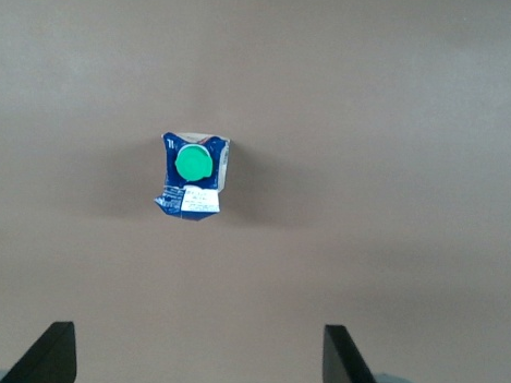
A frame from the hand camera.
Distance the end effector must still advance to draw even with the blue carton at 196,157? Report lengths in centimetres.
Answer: 22.9 centimetres
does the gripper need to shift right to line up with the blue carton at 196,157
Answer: no
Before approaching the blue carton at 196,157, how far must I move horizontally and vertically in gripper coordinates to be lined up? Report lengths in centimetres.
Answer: left: 1.9 centimetres; up: 5.6 centimetres
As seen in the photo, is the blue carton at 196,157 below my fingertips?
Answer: no
